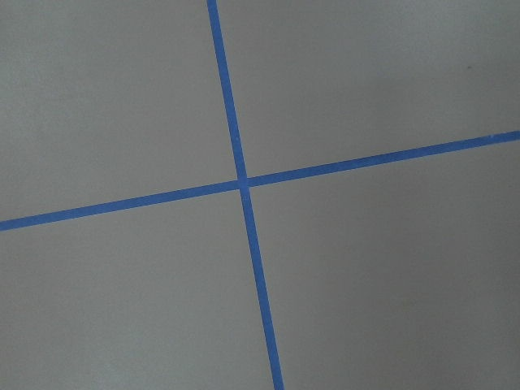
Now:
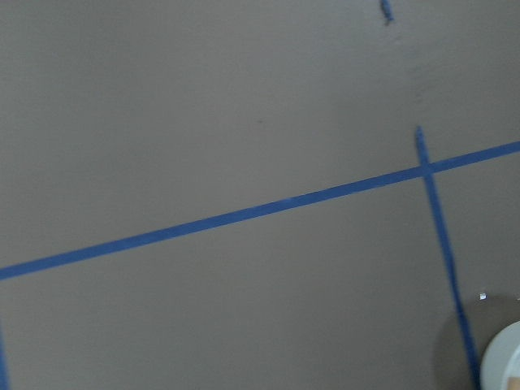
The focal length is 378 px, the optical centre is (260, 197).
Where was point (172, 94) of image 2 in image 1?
[398, 40]
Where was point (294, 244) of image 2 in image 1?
[494, 174]
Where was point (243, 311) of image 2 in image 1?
[448, 227]
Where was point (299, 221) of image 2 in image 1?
[499, 155]
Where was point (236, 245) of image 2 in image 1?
[445, 172]
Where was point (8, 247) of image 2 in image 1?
[261, 160]
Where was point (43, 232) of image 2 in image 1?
[289, 150]
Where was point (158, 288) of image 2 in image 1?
[379, 202]
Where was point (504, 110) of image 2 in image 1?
out of view
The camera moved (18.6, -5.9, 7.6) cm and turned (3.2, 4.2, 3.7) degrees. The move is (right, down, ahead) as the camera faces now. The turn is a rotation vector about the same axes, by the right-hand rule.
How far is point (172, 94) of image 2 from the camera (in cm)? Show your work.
Match in image 1: (398, 40)
Lens distortion: small
Without the rotation = (398, 40) rotated by (-3.2, -4.2, -3.7) degrees = (356, 60)
Disparity in x = 356 - 172 = 184 px
Pixels from centre = 356 - 260 = 96 px
Depth = (focal length * move right - pixels from centre * move ahead) / disparity = (378 * 18.6 - 96 * 7.6) / 184 = (7030.8 - 729.6) / 184 = 6301.2 / 184 = 34.2 cm
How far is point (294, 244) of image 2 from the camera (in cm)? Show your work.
Match in image 1: (494, 174)
Lens distortion: small
Without the rotation = (494, 174) rotated by (-3.2, -4.2, -3.7) degrees = (456, 182)
Disparity in x = 456 - 294 = 162 px
Pixels from centre = 456 - 260 = 196 px
Depth = (focal length * move right - pixels from centre * move ahead) / disparity = (378 * 18.6 - 196 * 7.6) / 162 = (7030.8 - 1489.6) / 162 = 5541.2 / 162 = 34.2 cm
